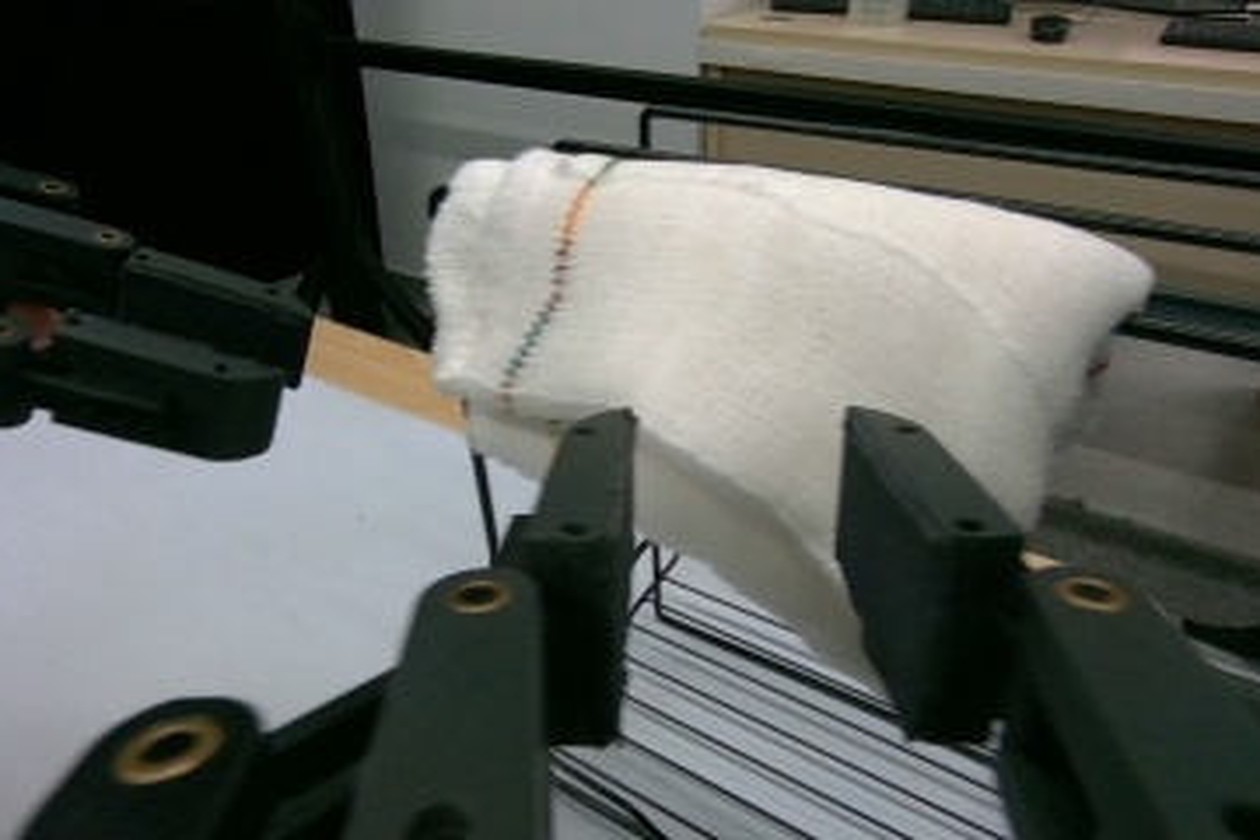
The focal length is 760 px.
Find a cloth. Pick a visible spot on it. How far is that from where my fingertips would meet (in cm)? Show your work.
Where the fingertips would meet: at (734, 463), depth ≈ 11.2 cm
Cloth: at (729, 299), depth ≈ 15.5 cm
Ahead = object depth - fingertip depth = 15.5 - 11.2 = 4.3 cm
Right of the fingertips ≈ 0.3 cm
Down from the fingertips ≈ -3.1 cm
Straight-line distance = sqrt(ahead^2 + right^2 + down^2) = sqrt(4.3^2 + 0.3^2 + (-3.1)^2) = 5.3 cm
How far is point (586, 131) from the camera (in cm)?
156.7
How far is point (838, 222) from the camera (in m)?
0.150
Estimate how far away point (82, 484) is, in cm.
50.4
